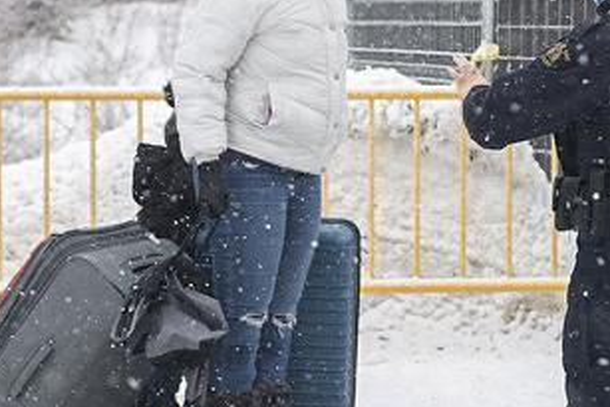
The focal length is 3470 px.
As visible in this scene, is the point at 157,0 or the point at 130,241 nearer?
the point at 130,241

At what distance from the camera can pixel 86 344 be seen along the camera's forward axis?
975cm

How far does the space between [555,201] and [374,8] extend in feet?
39.5

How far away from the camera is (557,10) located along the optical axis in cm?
1655

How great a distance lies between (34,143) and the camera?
29557 millimetres

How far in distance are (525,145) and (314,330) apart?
5.26 m

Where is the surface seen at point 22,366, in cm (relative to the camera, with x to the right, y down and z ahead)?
(-80, 46, 981)

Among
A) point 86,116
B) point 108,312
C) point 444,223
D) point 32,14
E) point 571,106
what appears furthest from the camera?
point 32,14

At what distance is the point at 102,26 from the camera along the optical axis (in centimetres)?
4400

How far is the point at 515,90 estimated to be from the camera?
7.73 meters

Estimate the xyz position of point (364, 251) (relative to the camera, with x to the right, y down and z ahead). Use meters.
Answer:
(0.27, 0.21, 15.42)

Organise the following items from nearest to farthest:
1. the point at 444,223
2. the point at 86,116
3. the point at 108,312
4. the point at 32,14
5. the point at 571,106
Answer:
the point at 571,106
the point at 108,312
the point at 444,223
the point at 86,116
the point at 32,14

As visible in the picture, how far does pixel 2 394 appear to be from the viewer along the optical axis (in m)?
9.82

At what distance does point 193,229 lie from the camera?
9.93 meters

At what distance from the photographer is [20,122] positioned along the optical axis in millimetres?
29930

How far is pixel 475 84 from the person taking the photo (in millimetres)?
8007

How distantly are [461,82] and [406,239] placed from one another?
7.40 m

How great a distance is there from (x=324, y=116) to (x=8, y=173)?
6.72 m

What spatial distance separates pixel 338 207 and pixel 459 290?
112 centimetres

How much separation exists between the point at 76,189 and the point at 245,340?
19.5ft

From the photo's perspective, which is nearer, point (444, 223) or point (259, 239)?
point (259, 239)

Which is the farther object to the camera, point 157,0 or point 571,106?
point 157,0

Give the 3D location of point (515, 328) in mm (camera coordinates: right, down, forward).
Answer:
(929, 552, 15284)
